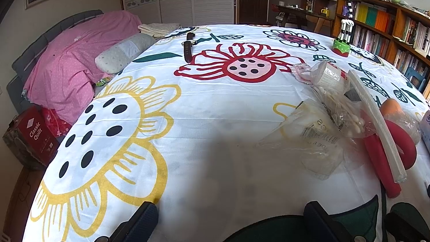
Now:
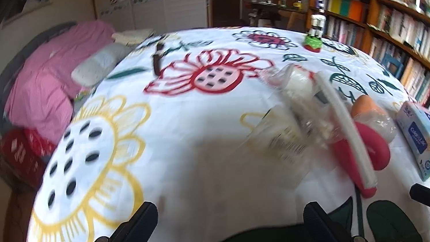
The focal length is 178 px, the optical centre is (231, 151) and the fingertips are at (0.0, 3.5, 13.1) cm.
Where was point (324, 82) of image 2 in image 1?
[356, 80]
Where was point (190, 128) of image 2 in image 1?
[221, 111]
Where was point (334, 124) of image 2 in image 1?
[366, 120]
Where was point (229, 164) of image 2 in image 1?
[262, 149]
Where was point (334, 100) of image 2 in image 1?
[366, 97]
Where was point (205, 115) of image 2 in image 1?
[238, 100]
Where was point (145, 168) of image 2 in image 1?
[172, 145]
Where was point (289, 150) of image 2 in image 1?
[322, 139]
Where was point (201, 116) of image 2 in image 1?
[233, 101]
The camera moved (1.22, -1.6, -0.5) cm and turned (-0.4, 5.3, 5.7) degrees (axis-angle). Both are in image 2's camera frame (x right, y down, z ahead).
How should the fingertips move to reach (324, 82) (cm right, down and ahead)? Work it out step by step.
Same point in image 1: (356, 80)
Lens distortion: too large to triangulate
Depth by eye ≈ 15.6 cm
Right of the camera ≈ 9.6 cm
Down from the camera ≈ -7.2 cm
From the fingertips = (right, down, depth) - fingertips = (9.6, -7.2, 15.6) - (0.0, 3.5, 13.1) = (9.6, -10.7, 2.5) cm
Between the fingers? no
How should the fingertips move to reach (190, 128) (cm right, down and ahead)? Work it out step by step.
Same point in image 1: (221, 111)
Lens distortion: small
Corrected for the turn = (221, 111) rotated by (0.4, -5.3, -5.7) degrees = (200, 111)
Disparity in y = 111 - 128 = -17 px
Pixels from centre = 111 - 151 = -40 px
Depth = (focal length · move down - pixels from centre · move ahead) / disparity = (178 · (-1.6) - (-40) · (-0.5)) / (-17) = (-284.8 - 20) / (-17) = -304.8 / (-17) = 17.9 cm
Right of the camera ≈ -4.3 cm
Down from the camera ≈ -2.4 cm
From the fingertips = (right, down, depth) - fingertips = (-4.3, -2.4, 17.9) - (0.0, 3.5, 13.1) = (-4.3, -5.9, 4.8) cm
Between the fingers? no
